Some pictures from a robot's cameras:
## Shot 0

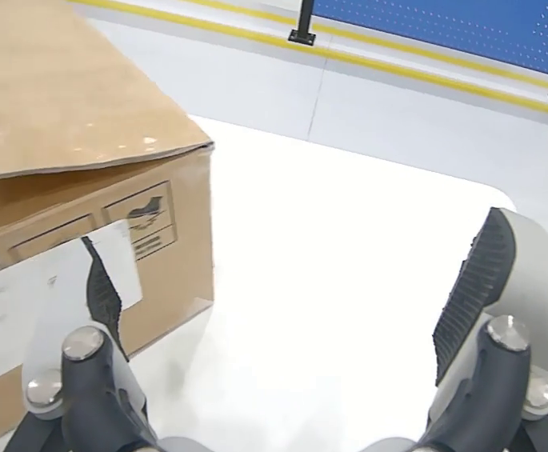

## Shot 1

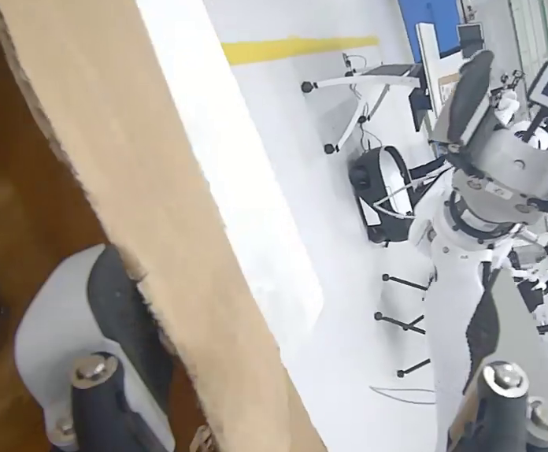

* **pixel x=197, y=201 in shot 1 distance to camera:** 0.20 m.
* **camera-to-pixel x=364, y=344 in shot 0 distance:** 0.32 m.
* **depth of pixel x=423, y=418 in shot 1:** 2.84 m.
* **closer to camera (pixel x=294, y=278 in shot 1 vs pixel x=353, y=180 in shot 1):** Pixel x=294, y=278 in shot 1.
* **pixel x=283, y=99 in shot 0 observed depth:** 1.59 m.
